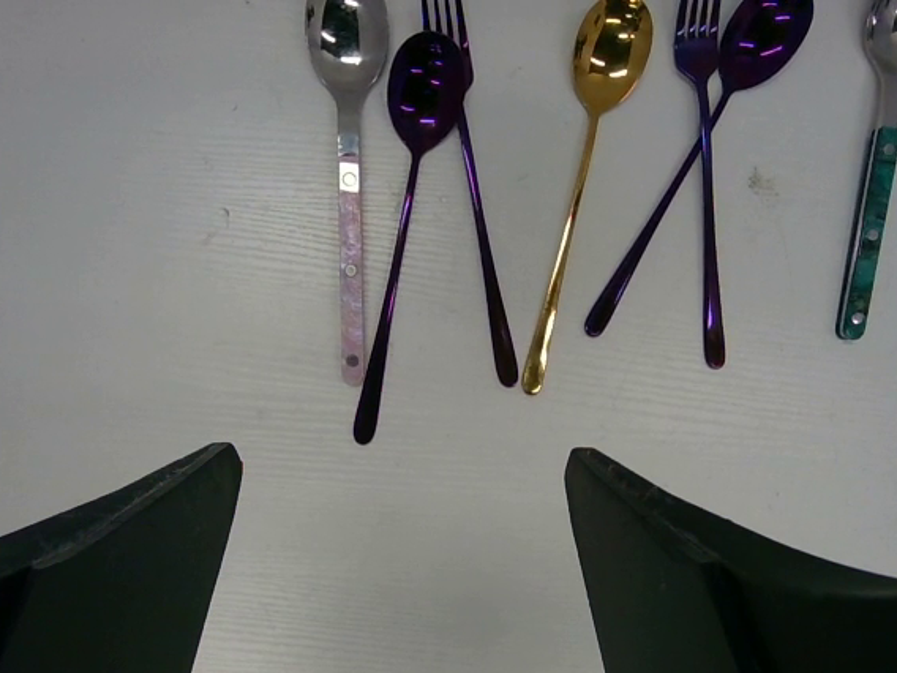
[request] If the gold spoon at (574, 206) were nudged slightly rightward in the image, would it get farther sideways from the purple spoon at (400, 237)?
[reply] yes
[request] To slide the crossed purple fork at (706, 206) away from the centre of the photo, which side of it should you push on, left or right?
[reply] left
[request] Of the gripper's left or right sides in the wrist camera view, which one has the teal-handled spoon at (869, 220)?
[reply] right
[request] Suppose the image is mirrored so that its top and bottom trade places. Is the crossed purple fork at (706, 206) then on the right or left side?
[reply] right
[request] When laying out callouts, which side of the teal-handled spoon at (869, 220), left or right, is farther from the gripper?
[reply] right
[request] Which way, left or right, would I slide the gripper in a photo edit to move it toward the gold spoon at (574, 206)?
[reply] right
